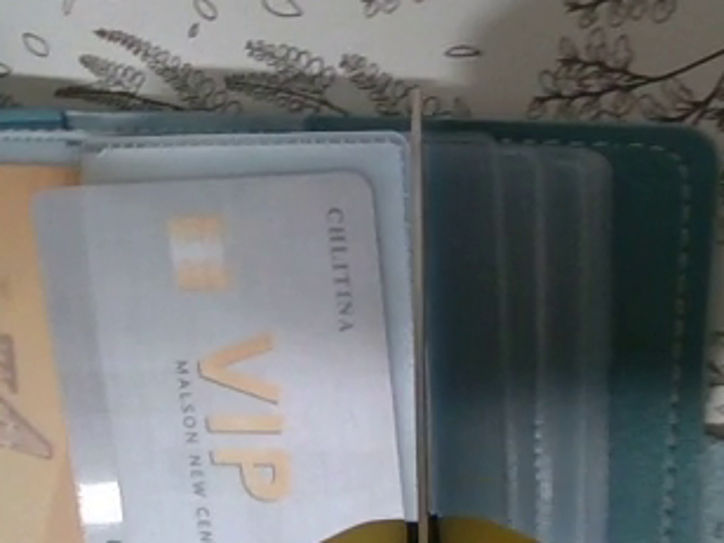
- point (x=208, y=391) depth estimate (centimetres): 14
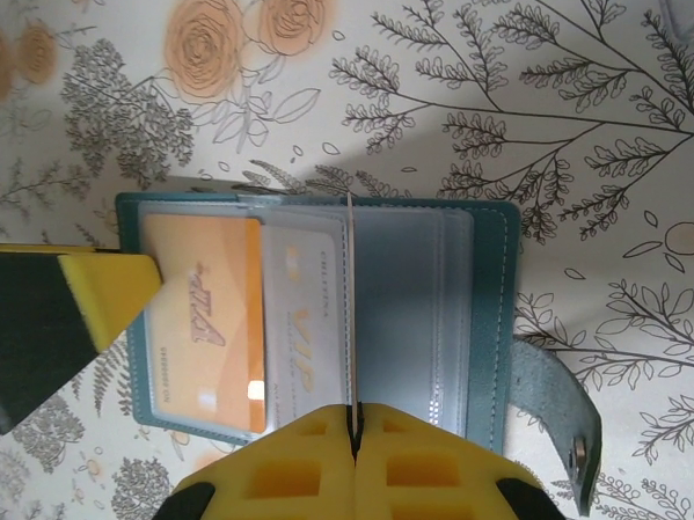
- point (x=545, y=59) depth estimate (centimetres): 12
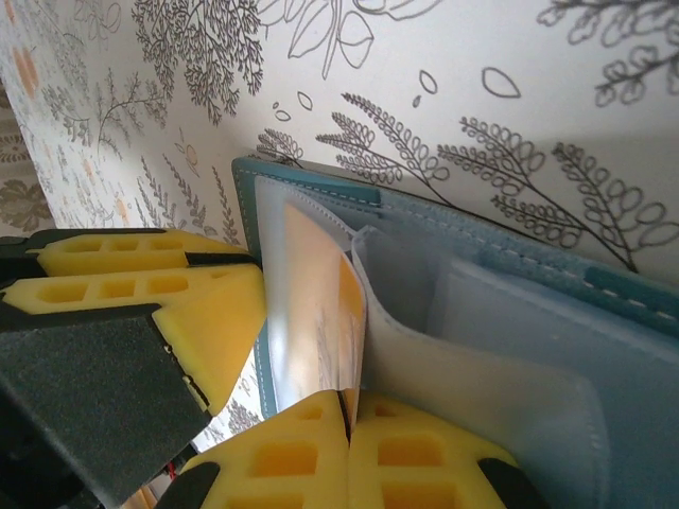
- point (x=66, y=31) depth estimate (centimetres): 21
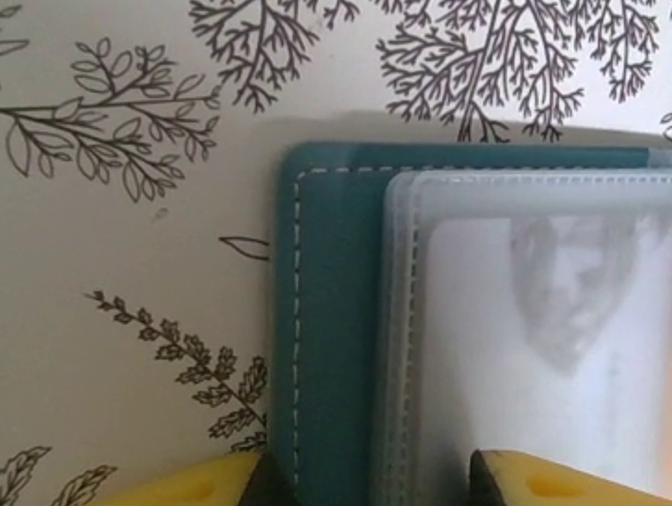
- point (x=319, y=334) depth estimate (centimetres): 9
